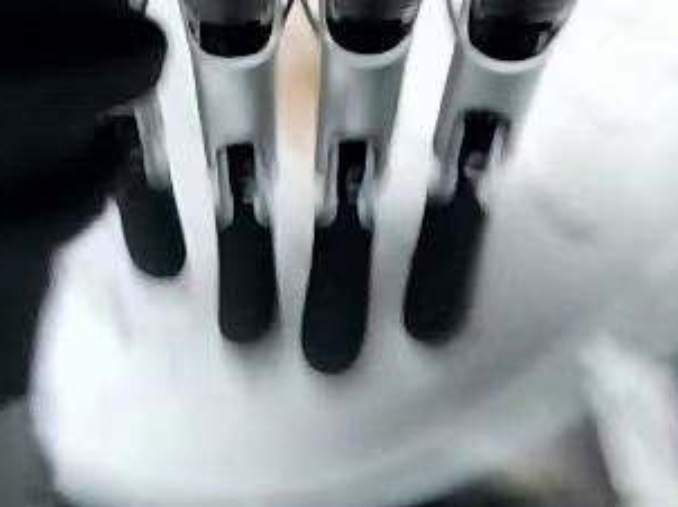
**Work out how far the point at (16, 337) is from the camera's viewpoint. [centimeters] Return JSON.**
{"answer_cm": 9.2}

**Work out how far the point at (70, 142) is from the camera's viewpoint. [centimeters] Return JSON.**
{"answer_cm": 7.5}

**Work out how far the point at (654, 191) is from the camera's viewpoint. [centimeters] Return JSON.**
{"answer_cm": 20.3}

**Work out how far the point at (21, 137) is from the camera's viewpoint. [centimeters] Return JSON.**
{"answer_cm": 6.9}

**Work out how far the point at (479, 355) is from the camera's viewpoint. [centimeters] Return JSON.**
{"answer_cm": 20.8}

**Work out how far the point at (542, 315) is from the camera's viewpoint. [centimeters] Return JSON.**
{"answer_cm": 20.4}

